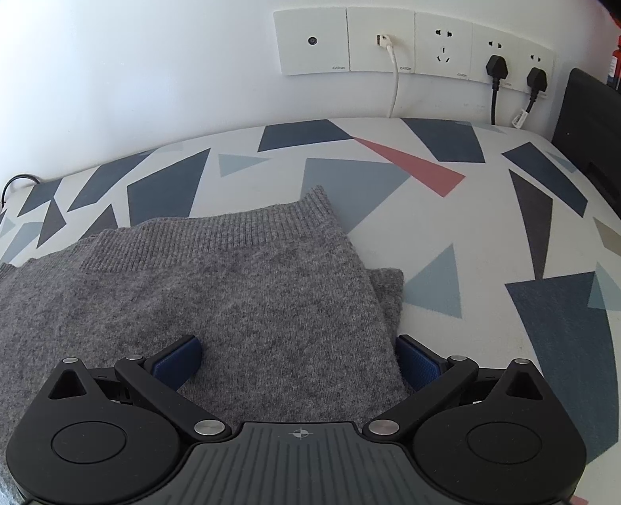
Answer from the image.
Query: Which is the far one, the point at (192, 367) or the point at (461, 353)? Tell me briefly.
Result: It's the point at (461, 353).
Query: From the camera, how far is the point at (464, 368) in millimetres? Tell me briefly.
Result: Depth: 79mm.
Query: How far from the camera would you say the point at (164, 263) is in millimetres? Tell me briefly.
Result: Approximately 165mm.
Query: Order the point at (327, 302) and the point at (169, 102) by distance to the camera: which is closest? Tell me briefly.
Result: Should be the point at (327, 302).
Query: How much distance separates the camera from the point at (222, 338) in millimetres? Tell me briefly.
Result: The point at (222, 338) sits about 130mm away.
